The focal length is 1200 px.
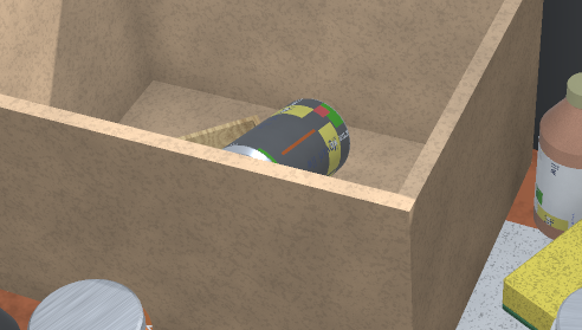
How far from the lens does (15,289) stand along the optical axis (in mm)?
1013

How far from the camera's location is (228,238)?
0.838 m

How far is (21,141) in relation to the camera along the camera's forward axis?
0.867 m

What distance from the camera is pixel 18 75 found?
1.002 metres

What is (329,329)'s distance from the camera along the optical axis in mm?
858

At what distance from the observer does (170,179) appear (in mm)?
821

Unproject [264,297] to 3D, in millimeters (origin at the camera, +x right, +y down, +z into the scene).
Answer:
(-19, 96, 867)

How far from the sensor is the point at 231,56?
1.140m

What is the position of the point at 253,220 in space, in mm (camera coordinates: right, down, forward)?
(-25, 38, 812)

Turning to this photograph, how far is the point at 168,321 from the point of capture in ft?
3.096

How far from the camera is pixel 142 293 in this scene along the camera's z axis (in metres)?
0.933

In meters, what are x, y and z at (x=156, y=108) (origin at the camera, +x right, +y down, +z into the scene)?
(-0.131, -0.055, 1.179)
